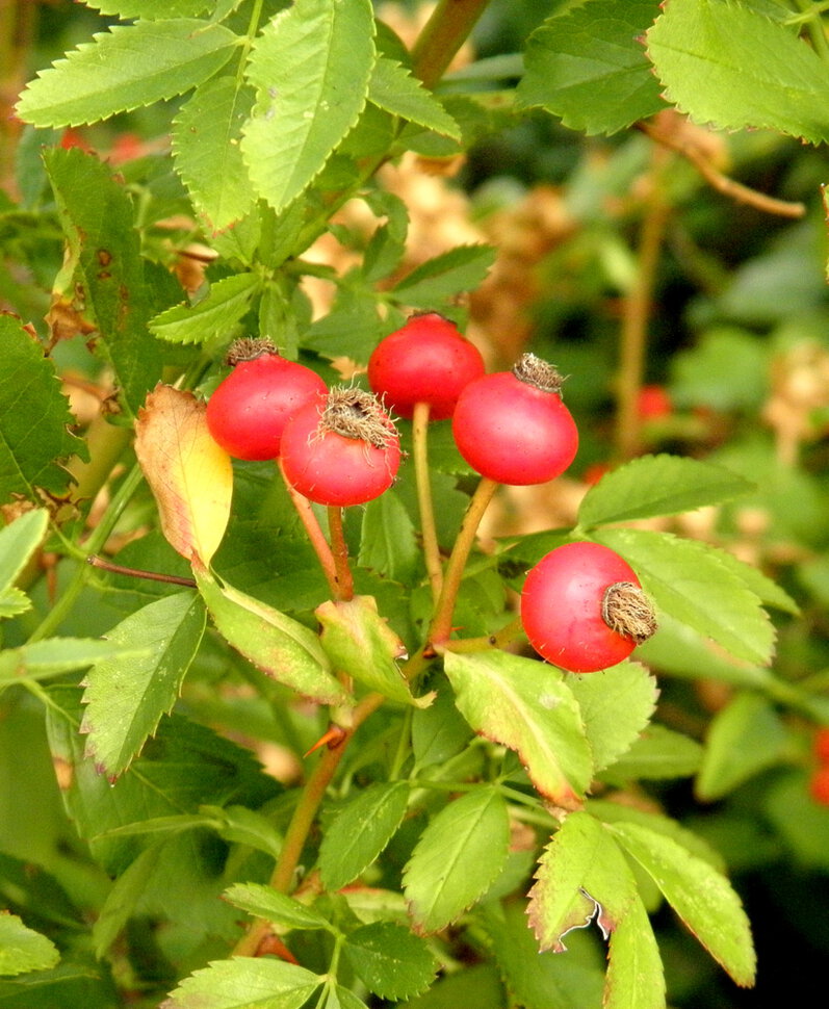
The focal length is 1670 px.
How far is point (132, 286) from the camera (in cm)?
18.6
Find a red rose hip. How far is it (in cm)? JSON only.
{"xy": [585, 608], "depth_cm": 16.0}
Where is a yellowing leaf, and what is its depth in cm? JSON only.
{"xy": [185, 472], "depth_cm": 17.4}
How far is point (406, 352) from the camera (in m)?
0.183
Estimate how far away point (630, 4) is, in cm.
18.6
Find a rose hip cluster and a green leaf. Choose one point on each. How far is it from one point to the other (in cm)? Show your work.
Rose hip cluster: pixel (485, 434), depth ≈ 17.0 cm
Green leaf: pixel (106, 268), depth ≈ 18.5 cm
Gap across the image ≈ 4.6 cm
Depth gap = 18.5 - 17.0 = 1.5 cm
Straight-line distance = sqrt(gap across the image^2 + depth gap^2) = sqrt(4.6^2 + 1.5^2) = 4.8 cm
